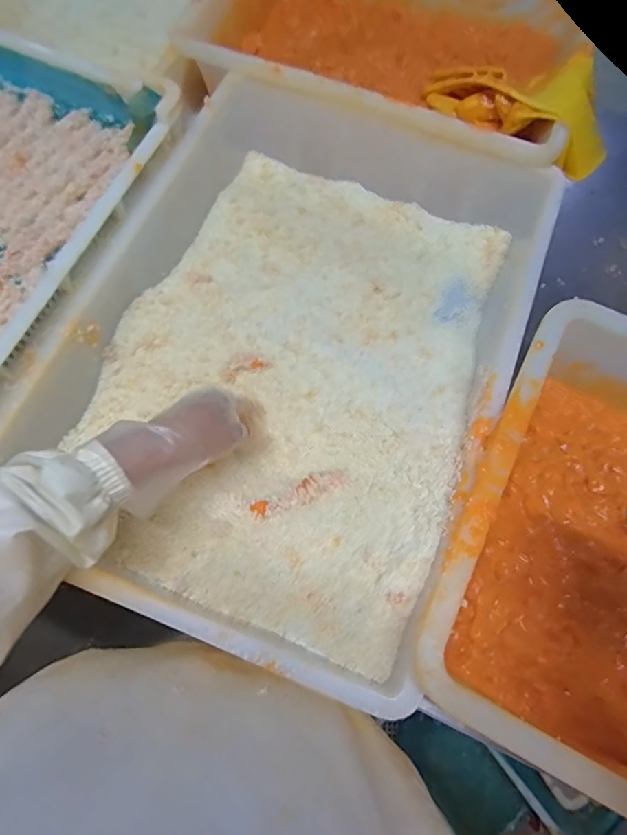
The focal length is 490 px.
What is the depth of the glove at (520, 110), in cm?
64.4
